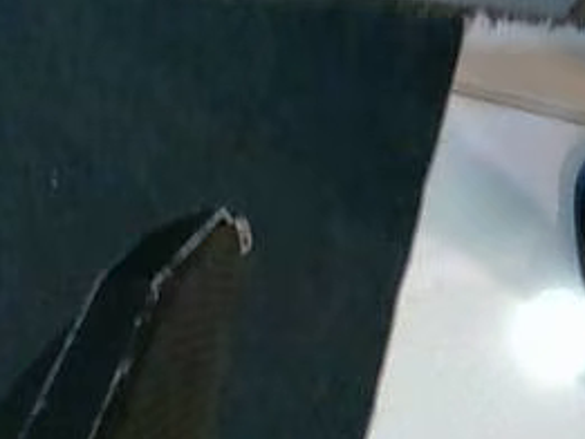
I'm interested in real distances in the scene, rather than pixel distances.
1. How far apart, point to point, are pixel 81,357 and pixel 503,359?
57.3 centimeters
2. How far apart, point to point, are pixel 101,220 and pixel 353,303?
18.7 centimeters
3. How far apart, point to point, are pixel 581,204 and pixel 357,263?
16.0 centimeters
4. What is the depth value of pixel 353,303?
64.2 centimeters
